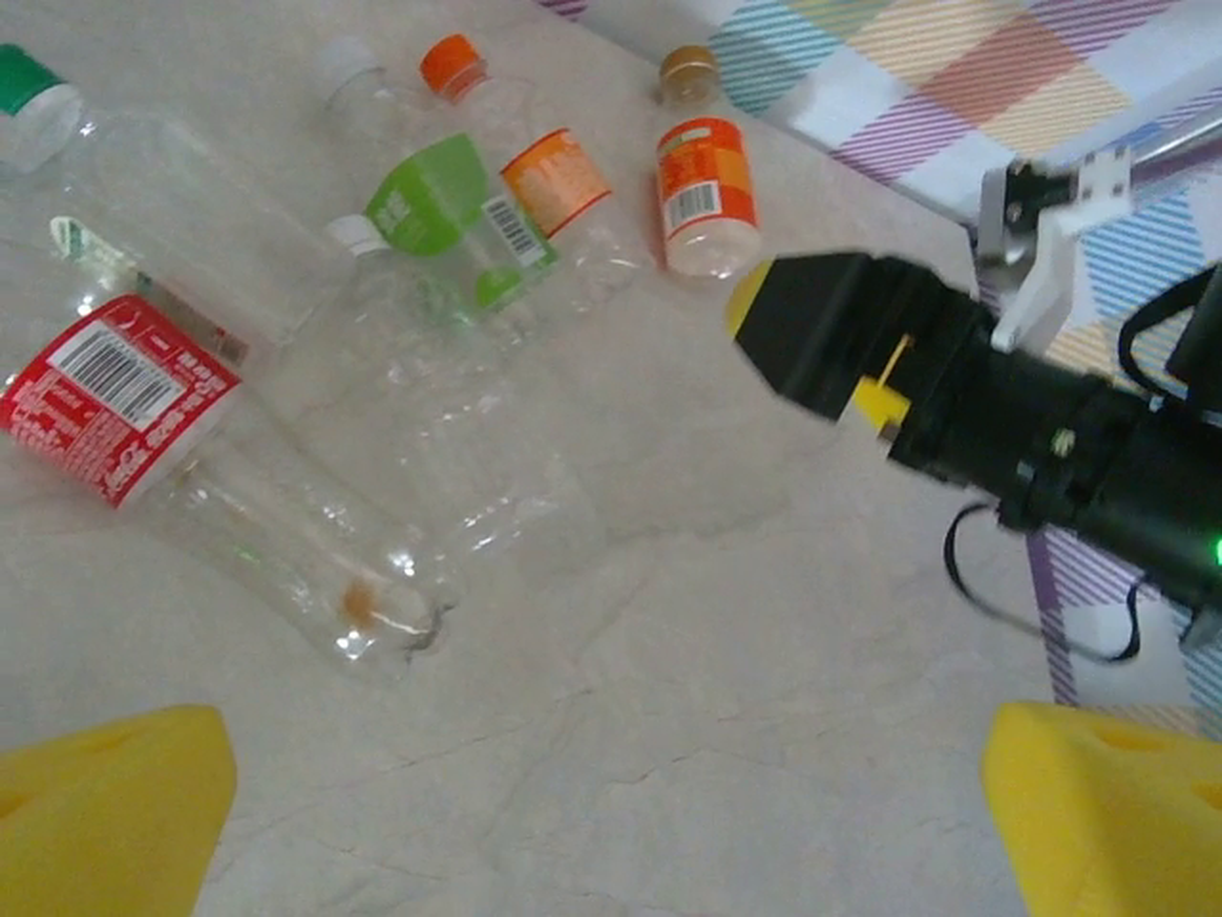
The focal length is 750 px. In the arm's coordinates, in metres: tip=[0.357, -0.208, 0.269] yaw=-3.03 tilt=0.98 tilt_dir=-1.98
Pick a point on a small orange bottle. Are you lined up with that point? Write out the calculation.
Small orange bottle: pixel (711, 228)
Where the gripper would land if lowered vertically: (215, 738)
Offset right in the picture ≈ 0.212 m
Offset up in the picture ≈ 0.283 m
Picture right, in the arm's axes = (cos(yaw), sin(yaw)) = (cos(-3.03), sin(-3.03)) = (-0.994, -0.111)
Picture up, in the arm's axes = (-sin(yaw), cos(yaw)) = (0.111, -0.994)
Move = offset right * picture right + offset up * picture up = 0.212 * (-0.994, -0.111) + 0.283 * (0.111, -0.994) = (-0.179, -0.305) m
Target = tip + move = (0.357, -0.208) + (-0.179, -0.305) = (0.178, -0.513) m
Distance to move = sqrt((-0.179)^2 + (-0.305)^2) = 0.354 m
Lined up (within 0.02 m)? 0.354 >= 0.02, so no
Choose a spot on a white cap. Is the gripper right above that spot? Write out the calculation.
White cap: pixel (354, 230)
Where the gripper would land if lowered vertically: (215, 738)
Offset right in the picture ≈ 0.016 m
Offset up in the picture ≈ 0.213 m
Picture right, in the arm's axes = (cos(yaw), sin(yaw)) = (cos(-3.03), sin(-3.03)) = (-0.994, -0.111)
Picture up, in the arm's axes = (-sin(yaw), cos(yaw)) = (0.111, -0.994)
Move = offset right * picture right + offset up * picture up = 0.016 * (-0.994, -0.111) + 0.213 * (0.111, -0.994) = (0.008, -0.213) m
Target = tip + move = (0.357, -0.208) + (0.008, -0.213) = (0.365, -0.421) m
Distance to move = sqrt(0.008^2 + (-0.213)^2) = 0.213 m
Lined up (within 0.02 m)? 0.213 >= 0.02, so no
